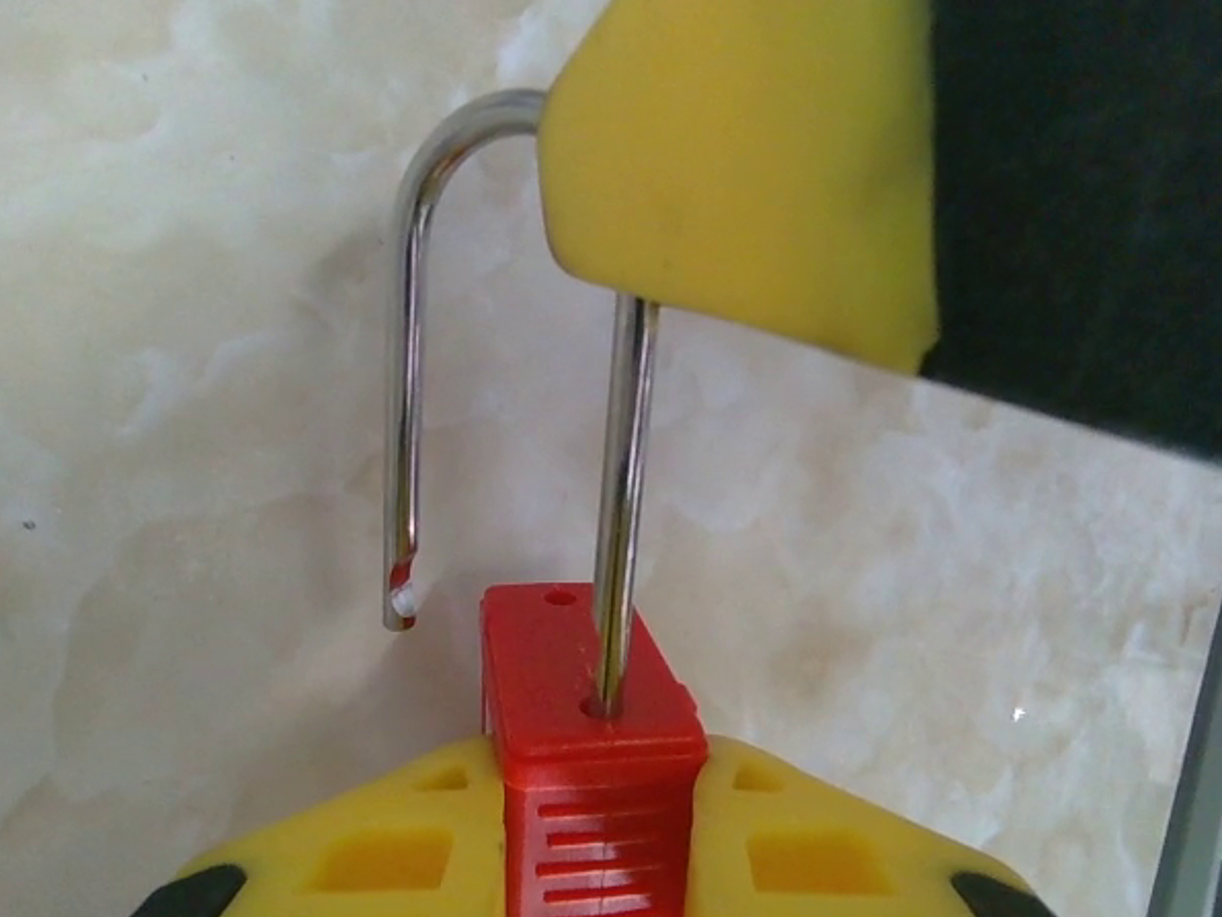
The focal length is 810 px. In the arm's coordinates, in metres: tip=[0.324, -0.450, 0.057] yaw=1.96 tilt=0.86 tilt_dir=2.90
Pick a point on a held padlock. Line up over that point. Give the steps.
Held padlock: at (587, 678)
Where the gripper would land: (461, 754)
Gap right in the image: about -0.005 m (measured parallel to the ground, though from here the point appears right of the landing spot)
Gap up in the image: about 0.013 m
Image right, in the arm's axes = (cos(yaw), sin(yaw)) = (cos(1.96), sin(1.96)) = (-0.379, 0.925)
Image up, in the arm's axes = (-sin(yaw), cos(yaw)) = (-0.925, -0.379)
Move = gap right * image right + gap up * image up = -0.005 * (-0.379, 0.925) + 0.013 * (-0.925, -0.379) = (-0.010, -0.010) m
Goal = tip + move = (0.324, -0.450) + (-0.010, -0.010) = (0.314, -0.460) m
Length of the move = sqrt((-0.010)^2 + (-0.010)^2) = 0.014 m
Already lined up (within 0.02 m)? 0.014 < 0.02, so yes
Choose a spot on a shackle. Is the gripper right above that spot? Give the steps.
Shackle: at (411, 362)
Where the gripper would land: (461, 754)
Gap right in the image: about -0.018 m
Gap up in the image: about 0.054 m
Image right, in the arm's axes = (cos(yaw), sin(yaw)) = (cos(1.96), sin(1.96)) = (-0.379, 0.925)
Image up, in the arm's axes = (-sin(yaw), cos(yaw)) = (-0.925, -0.379)
Move = gap right * image right + gap up * image up = -0.018 * (-0.379, 0.925) + 0.054 * (-0.925, -0.379) = (-0.043, -0.037) m
Goal = tip + move = (0.324, -0.450) + (-0.043, -0.037) = (0.281, -0.487) m
Length of the move = sqrt((-0.043)^2 + (-0.037)^2) = 0.057 m
Lined up (within 0.02 m)? 0.057 >= 0.02, so no
